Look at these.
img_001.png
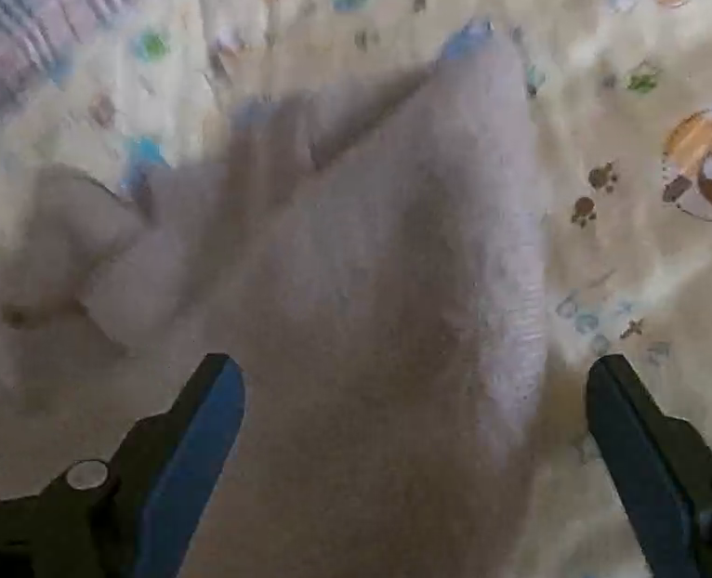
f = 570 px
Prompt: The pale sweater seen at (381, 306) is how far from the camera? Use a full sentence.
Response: The pale sweater seen at (381, 306) is at a depth of 14.7 cm.

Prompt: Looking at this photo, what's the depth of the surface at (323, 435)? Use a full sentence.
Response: Measured from the camera, the surface at (323, 435) is 14.6 cm away.

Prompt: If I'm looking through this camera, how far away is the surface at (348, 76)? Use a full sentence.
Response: The surface at (348, 76) has a depth from the camera of 19.8 cm.

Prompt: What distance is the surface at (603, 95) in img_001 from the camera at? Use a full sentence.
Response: The surface at (603, 95) in img_001 appears at a camera distance of 13.4 cm.

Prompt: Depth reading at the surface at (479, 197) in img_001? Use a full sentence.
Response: The surface at (479, 197) in img_001 is at a depth of 13.6 cm.

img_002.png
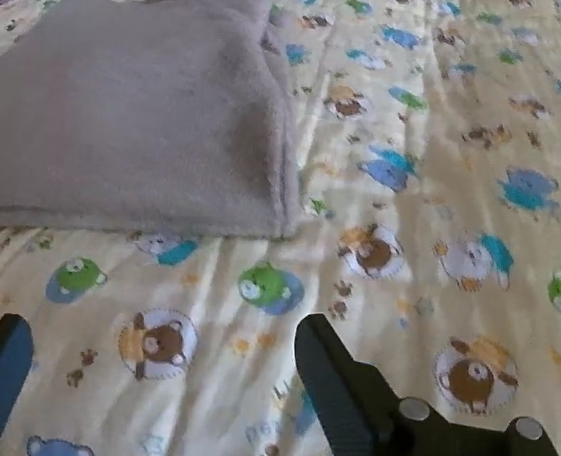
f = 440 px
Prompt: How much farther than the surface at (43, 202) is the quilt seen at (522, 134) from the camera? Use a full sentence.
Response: Compared with the surface at (43, 202), the quilt seen at (522, 134) is farther from the lens by 4.3 cm.

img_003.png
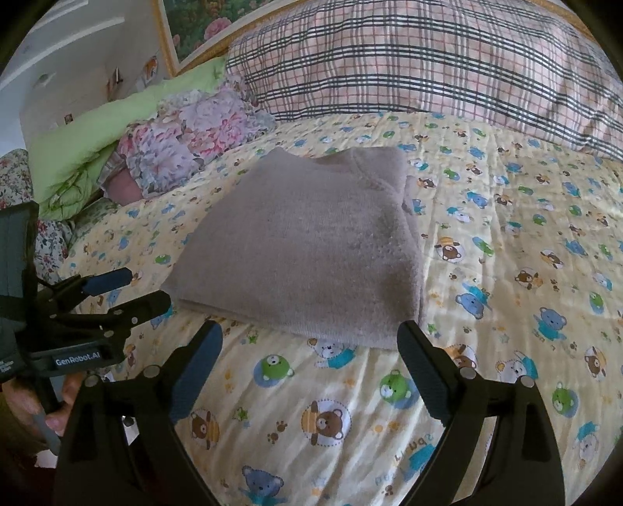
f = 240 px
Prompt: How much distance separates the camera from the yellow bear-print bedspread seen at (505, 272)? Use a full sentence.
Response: The range from the camera to the yellow bear-print bedspread seen at (505, 272) is 17.0 cm.

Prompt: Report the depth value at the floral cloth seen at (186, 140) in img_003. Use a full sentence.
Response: The floral cloth seen at (186, 140) in img_003 sits 50.7 cm from the camera.

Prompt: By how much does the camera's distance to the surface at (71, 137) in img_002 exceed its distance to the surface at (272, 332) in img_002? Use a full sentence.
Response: From the camera, the surface at (71, 137) in img_002 is more distant than the surface at (272, 332) in img_002 by 3.3 cm.

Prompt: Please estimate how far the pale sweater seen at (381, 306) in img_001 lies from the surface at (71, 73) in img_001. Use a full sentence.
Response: Between the pale sweater seen at (381, 306) in img_001 and the surface at (71, 73) in img_001, the distance is 30.6 cm.

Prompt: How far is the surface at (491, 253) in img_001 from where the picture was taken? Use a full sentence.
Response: The surface at (491, 253) in img_001 has a depth from the camera of 13.2 cm.

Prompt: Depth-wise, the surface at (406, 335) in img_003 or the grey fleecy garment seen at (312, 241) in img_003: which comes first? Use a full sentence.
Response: Comparing how far the surface at (406, 335) in img_003 and the grey fleecy garment seen at (312, 241) in img_003 are from the camera, the nearer is the surface at (406, 335) in img_003.

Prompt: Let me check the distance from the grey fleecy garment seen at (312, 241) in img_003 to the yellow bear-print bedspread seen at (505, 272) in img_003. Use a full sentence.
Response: Between the grey fleecy garment seen at (312, 241) in img_003 and the yellow bear-print bedspread seen at (505, 272) in img_003, the distance is 18.6 cm.

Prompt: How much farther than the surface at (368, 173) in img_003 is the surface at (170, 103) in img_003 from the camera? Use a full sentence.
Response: The difference in camera distance, the surface at (170, 103) in img_003 minus the surface at (368, 173) in img_003, is 24.8 cm.

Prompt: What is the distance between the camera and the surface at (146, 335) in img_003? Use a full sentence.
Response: The camera sees the surface at (146, 335) in img_003 at a depth of 19.4 cm.

